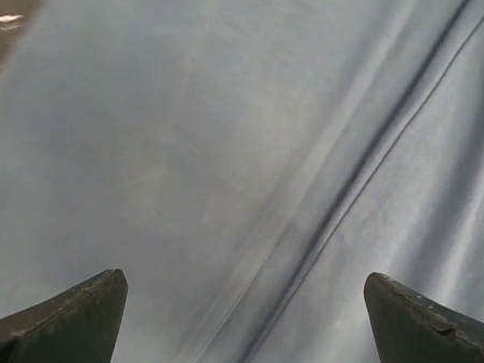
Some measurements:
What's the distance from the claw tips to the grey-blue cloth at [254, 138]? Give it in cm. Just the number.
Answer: 6.2
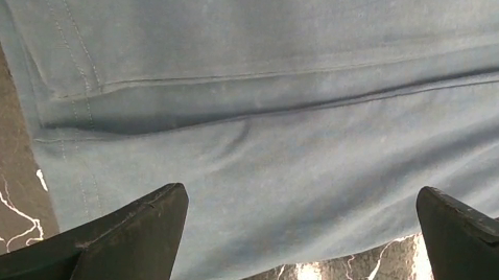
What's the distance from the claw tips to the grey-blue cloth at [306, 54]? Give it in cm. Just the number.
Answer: 9.3
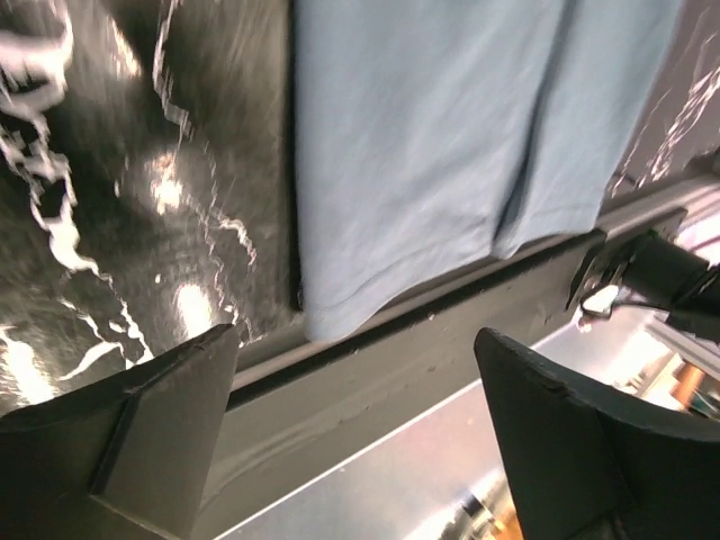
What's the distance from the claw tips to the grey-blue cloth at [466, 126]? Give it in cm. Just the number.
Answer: 12.0
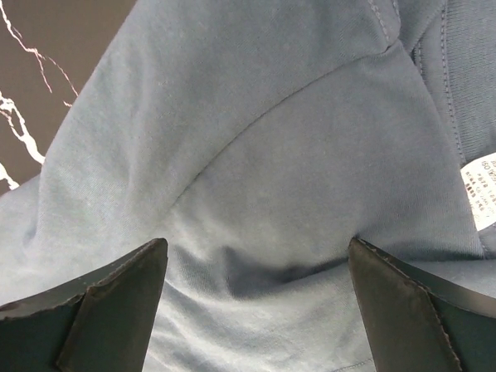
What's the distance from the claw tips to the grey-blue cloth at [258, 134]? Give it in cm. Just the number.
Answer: 5.0
